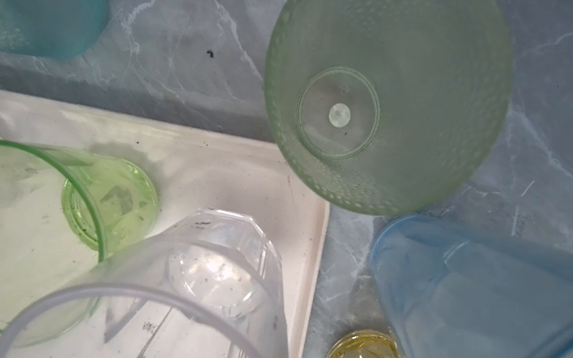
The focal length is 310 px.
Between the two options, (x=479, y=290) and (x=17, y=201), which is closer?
(x=479, y=290)

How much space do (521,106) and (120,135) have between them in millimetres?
248

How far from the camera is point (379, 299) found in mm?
191

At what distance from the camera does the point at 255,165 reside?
19.5 cm

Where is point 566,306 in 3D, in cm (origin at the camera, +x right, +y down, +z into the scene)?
(6.5, 2.8, 6.9)

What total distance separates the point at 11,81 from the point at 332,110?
0.634ft

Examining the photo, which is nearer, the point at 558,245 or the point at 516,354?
the point at 516,354

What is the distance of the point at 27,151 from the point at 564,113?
0.930 feet

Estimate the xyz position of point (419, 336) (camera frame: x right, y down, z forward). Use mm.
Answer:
(48, 54, 109)

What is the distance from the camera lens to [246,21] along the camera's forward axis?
19.1 cm

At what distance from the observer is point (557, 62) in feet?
0.64

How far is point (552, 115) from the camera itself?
19.7 centimetres

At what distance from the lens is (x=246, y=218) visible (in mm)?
198

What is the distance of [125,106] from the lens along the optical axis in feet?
0.64

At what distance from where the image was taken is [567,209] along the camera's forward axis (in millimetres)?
203

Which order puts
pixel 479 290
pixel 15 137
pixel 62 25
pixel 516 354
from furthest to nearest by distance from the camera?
pixel 15 137 → pixel 62 25 → pixel 479 290 → pixel 516 354

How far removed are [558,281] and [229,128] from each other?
0.17 m
